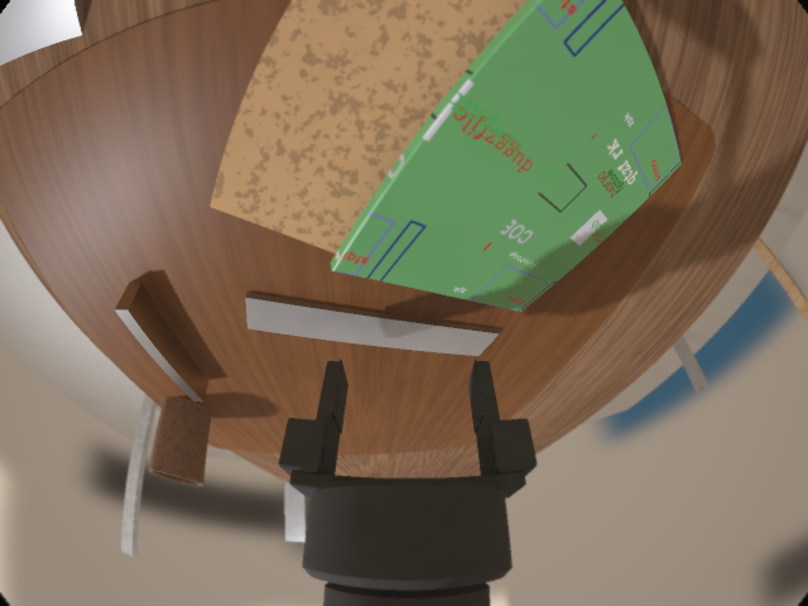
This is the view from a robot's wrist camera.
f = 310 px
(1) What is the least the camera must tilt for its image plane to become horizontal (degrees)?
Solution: 49°
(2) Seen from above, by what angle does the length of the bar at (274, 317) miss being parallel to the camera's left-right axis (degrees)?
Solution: 20°
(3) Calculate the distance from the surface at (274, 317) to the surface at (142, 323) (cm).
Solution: 7.3 centimeters
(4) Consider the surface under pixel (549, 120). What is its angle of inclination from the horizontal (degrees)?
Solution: 12°
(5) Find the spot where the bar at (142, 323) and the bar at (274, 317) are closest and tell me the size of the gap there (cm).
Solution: 5.4 centimeters
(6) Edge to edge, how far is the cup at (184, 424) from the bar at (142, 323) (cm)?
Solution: 5.4 centimeters
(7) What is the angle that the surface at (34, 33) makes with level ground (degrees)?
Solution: 25°
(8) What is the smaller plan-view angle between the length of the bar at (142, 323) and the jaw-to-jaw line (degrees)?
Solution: 83°
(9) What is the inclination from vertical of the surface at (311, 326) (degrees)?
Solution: 90°
